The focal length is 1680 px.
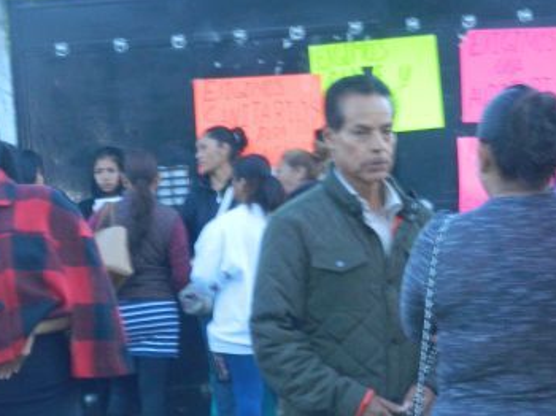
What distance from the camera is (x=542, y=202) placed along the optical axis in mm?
3906

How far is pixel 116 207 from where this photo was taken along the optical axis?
9.31 m

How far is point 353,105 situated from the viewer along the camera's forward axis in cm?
471

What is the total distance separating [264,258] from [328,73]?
19.6 feet

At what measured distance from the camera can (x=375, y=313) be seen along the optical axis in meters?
4.65

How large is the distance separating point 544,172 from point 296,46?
6.75 metres

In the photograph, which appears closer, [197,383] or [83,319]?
[83,319]

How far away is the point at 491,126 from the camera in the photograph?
12.9 feet

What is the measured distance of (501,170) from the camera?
12.9ft

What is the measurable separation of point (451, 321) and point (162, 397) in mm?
5461

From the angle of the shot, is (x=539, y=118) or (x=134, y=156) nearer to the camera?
(x=539, y=118)

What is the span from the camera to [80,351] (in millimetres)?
4890

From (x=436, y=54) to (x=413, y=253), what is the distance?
6.71m

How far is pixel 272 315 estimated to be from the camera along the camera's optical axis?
4.60 meters

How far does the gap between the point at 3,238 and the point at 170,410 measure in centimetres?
578

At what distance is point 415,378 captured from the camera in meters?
4.63

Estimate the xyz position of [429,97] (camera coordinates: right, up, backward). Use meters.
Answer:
(0.96, 0.69, -10.63)

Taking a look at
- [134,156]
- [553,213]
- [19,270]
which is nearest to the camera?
[553,213]

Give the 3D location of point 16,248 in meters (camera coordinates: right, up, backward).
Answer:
(-0.75, -0.12, -4.88)

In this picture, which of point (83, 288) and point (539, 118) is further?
point (83, 288)

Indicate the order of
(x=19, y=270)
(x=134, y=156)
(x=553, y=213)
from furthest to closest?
1. (x=134, y=156)
2. (x=19, y=270)
3. (x=553, y=213)

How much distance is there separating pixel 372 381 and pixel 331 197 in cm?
53

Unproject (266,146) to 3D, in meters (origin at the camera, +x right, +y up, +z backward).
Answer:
(-0.07, 0.38, -10.60)
